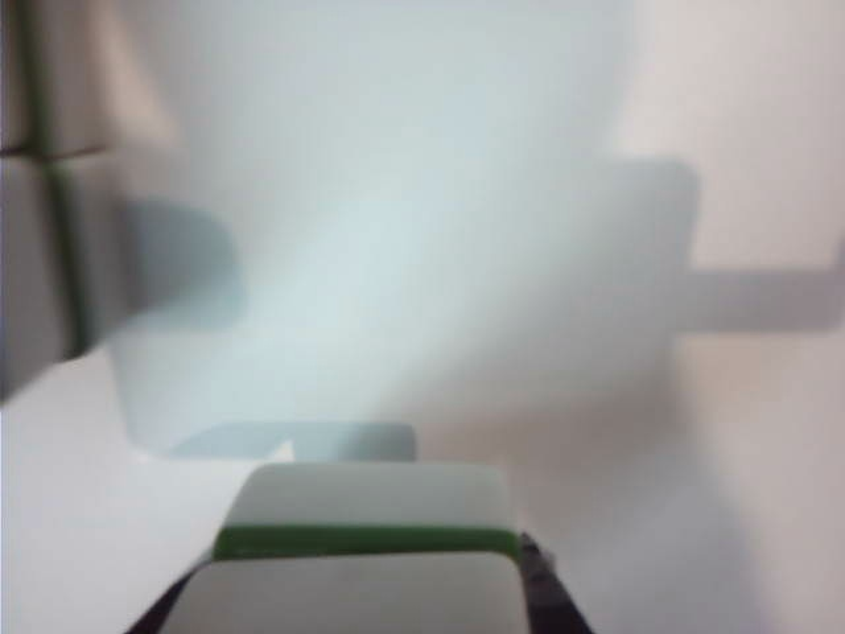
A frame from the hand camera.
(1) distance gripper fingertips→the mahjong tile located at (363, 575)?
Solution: 2.0 centimetres.
